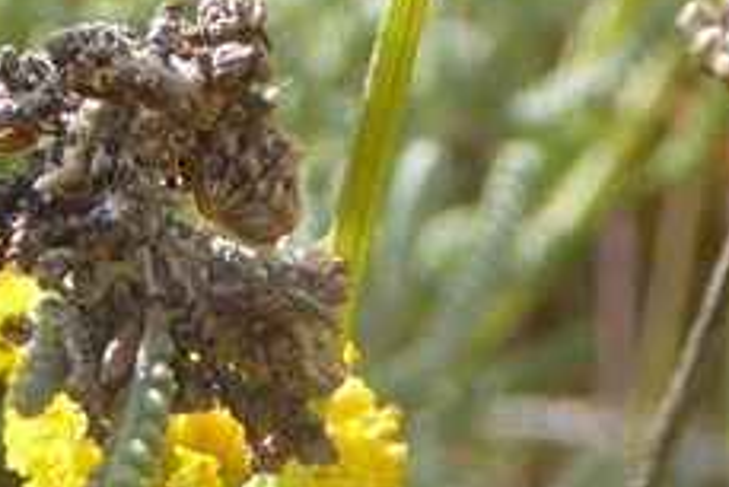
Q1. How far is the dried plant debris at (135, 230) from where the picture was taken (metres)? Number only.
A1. 0.107

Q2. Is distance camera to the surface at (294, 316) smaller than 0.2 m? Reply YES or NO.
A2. YES

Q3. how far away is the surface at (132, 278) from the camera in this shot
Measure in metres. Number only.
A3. 0.107

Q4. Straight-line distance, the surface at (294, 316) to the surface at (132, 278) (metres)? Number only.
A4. 0.005

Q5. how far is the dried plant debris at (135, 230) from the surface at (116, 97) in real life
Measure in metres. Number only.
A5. 0.004

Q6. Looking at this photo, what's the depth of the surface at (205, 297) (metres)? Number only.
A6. 0.107

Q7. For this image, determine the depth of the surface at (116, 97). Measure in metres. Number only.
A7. 0.108

